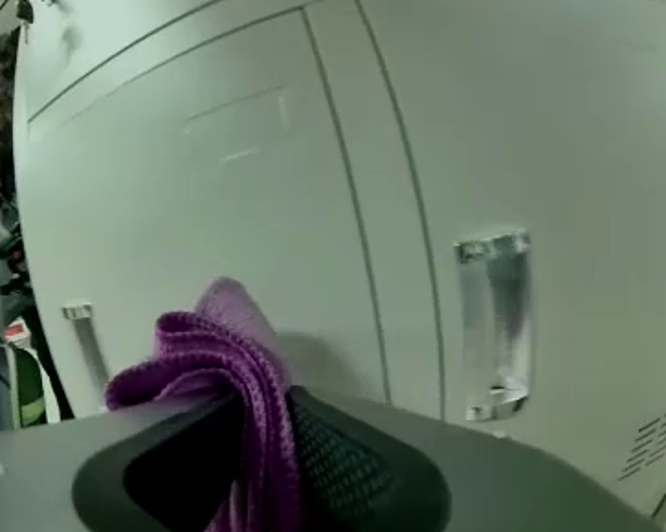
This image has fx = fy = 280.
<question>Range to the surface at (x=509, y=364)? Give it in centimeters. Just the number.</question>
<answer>14.3</answer>
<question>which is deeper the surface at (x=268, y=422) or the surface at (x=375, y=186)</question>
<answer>surface at (x=375, y=186)</answer>
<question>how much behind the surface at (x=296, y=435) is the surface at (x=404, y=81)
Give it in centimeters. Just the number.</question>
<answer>2.7</answer>
